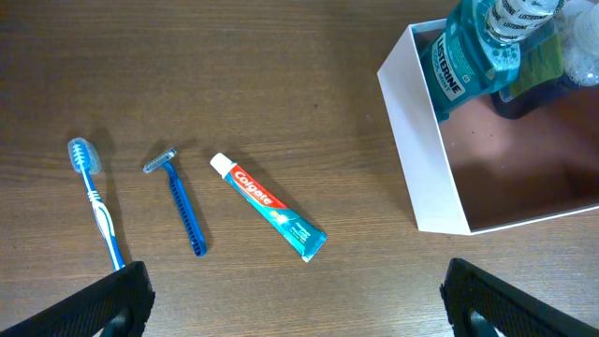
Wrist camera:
Operator: What is the two-direction offset between the gripper axis and the blue bottle at <471, 59>?
a) right 133 mm, then up 46 mm
b) right 133 mm, then down 46 mm
c) left 133 mm, then down 46 mm
d) left 133 mm, then up 46 mm
Robot: a
Operator: What is the distance that the fingertips are from the toothpaste tube at <304, 237>?
a) 223 mm
b) 403 mm
Robot: a
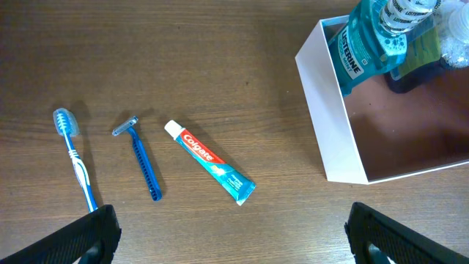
Operator: What is the distance that the fingertips are from the toothpaste tube at <237, 184>?
a) 331 mm
b) 222 mm
c) 492 mm
Robot: b
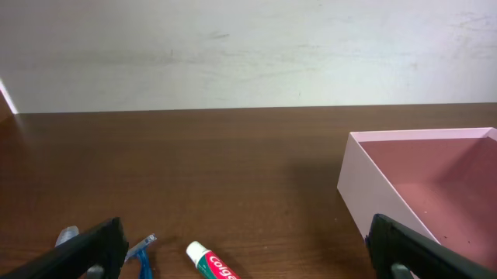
Operator: What is the distance that the fingertips are from the toothpaste tube at <211, 266>?
a) 173 mm
b) 263 mm
Robot: a
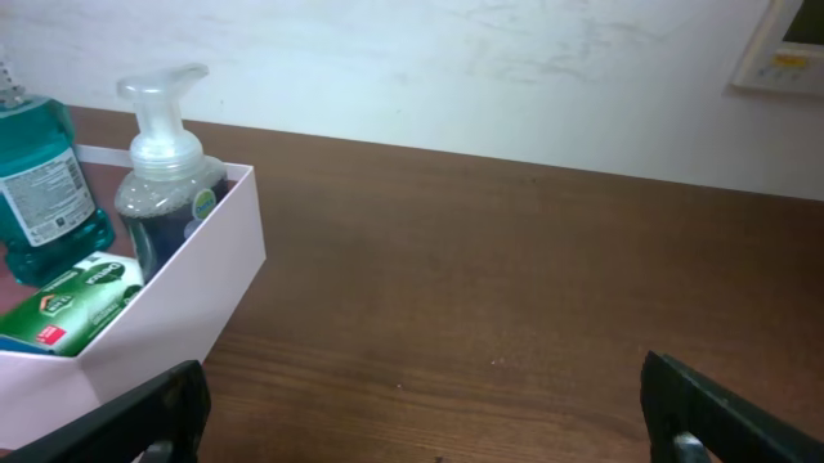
Operator: What is the distance that the fingertips are from the blue bottle at <56, 226>?
a) 667 mm
b) 90 mm
c) 343 mm
d) 176 mm
Robot: c
